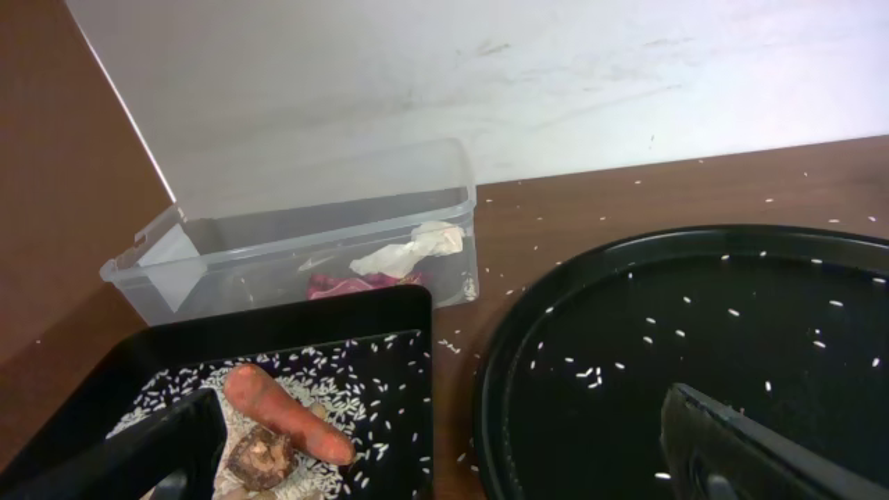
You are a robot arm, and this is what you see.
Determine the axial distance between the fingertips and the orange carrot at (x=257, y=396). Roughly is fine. ~16 cm
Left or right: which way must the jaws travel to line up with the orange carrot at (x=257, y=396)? left
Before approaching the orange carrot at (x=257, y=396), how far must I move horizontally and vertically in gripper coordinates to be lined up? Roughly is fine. left 13 cm; down 15 cm
